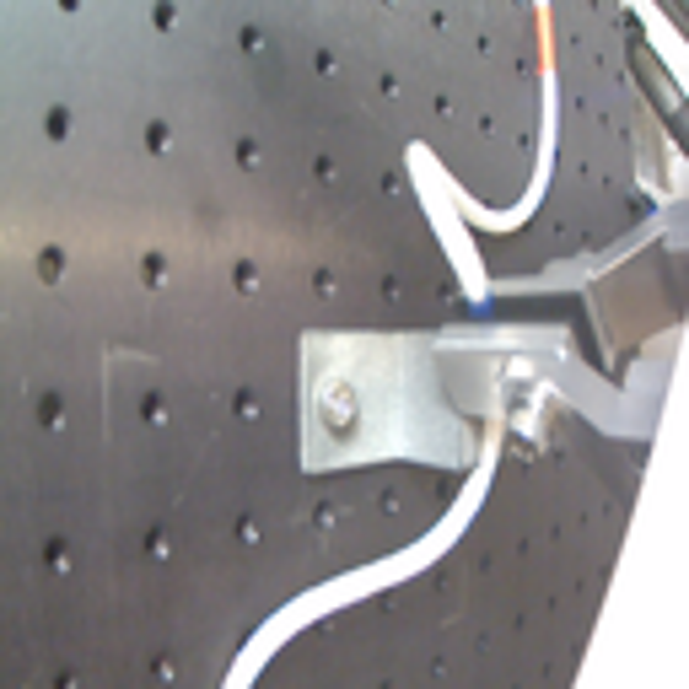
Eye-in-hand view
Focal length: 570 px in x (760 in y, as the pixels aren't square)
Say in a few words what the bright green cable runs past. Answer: The cable is white, not green; it passes a metal bracket.
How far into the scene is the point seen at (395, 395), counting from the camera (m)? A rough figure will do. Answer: 0.17 m
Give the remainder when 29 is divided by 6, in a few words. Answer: The remainder is 5.
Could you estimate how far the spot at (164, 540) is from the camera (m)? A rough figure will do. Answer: 0.13 m
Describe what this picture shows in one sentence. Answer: A white cable runs past a silver metal bracket screwed to a dark panel covered in rows of small holes.
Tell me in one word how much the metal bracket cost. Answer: Unknown.
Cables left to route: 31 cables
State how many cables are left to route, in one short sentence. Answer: There are 31 cables left to route.
